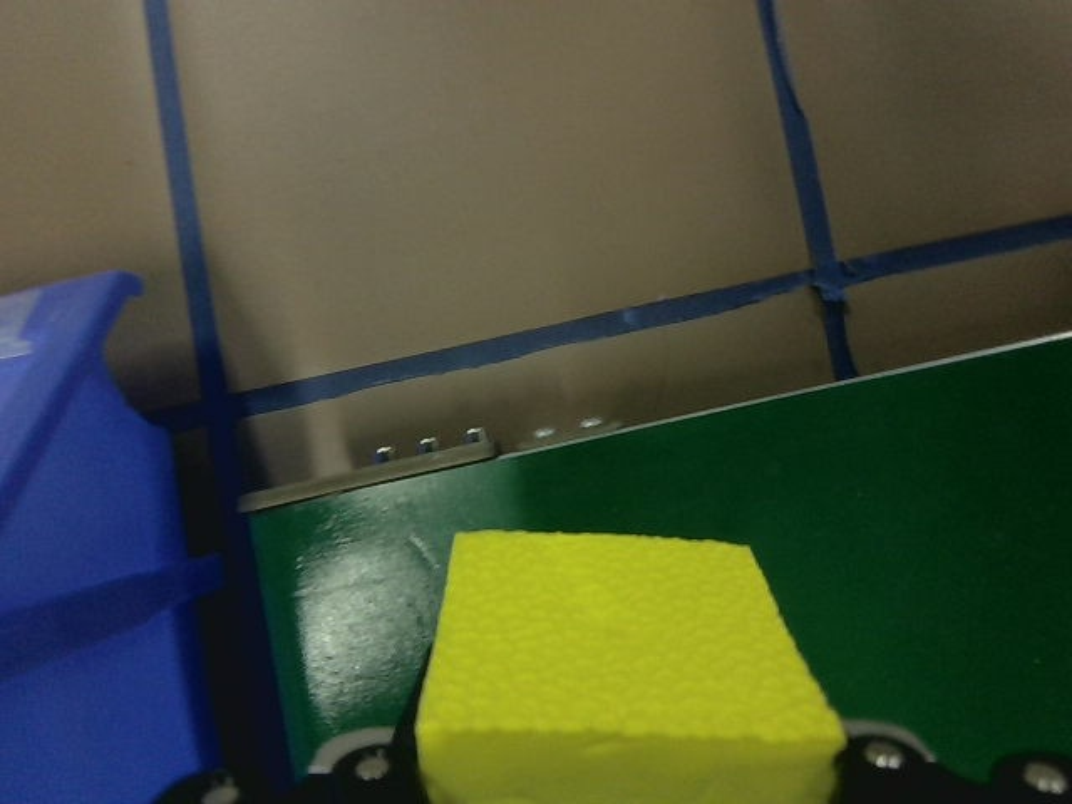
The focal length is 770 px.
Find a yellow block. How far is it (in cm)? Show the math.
Position in the image: (608, 669)
Endpoints: (429, 667), (806, 667)
Apparent size = 806 − 429 = 377 px
Actual size ≈ 6.4 cm
Distance from the camera = focal length × actual size ÷ apparent size = 770 × 6.4 ÷ 377 = 13.1 cm
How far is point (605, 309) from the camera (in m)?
0.29
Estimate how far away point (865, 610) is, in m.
0.22
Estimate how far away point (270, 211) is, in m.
0.30
